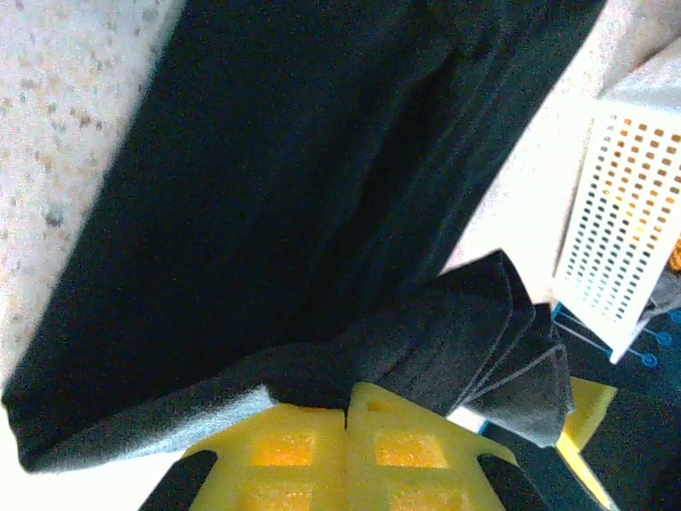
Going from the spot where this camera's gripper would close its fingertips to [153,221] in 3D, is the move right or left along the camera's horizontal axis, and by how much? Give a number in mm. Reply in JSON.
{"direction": "left", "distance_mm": 71}

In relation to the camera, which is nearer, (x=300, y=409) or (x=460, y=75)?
(x=300, y=409)

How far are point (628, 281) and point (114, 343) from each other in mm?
467

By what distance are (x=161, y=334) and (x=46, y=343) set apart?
0.041 metres

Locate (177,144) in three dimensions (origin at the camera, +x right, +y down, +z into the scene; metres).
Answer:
(-0.059, -0.040, 0.149)

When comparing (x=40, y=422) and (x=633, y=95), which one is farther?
(x=633, y=95)

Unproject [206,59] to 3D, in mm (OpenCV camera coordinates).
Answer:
(-46, -68, 142)

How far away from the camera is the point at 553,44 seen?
0.252 meters

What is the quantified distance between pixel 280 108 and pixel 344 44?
40 mm

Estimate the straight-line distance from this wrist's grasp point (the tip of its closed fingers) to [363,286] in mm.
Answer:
161

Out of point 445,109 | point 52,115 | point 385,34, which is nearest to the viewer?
point 52,115

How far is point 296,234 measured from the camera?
20.5 centimetres

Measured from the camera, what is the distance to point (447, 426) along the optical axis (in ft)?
0.233

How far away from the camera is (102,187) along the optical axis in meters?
0.141

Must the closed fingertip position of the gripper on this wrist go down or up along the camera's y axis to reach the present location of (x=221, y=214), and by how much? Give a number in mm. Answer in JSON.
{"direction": "up", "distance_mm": 51}

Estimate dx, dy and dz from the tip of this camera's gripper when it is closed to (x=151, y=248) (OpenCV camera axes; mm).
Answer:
(-74, -37, 65)

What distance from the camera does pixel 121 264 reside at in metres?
0.153

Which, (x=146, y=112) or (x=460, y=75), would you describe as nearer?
(x=146, y=112)

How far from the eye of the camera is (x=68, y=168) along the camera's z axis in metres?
0.133

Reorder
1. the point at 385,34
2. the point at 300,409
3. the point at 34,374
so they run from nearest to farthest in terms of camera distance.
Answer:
the point at 300,409, the point at 34,374, the point at 385,34

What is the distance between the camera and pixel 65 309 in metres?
0.148

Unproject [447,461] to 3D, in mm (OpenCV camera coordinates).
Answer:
(16, 31, 63)

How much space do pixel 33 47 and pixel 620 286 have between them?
509 mm

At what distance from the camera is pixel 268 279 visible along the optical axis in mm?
205

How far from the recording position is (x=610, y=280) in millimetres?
446

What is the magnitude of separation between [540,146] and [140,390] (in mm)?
342

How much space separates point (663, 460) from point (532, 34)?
0.746 ft
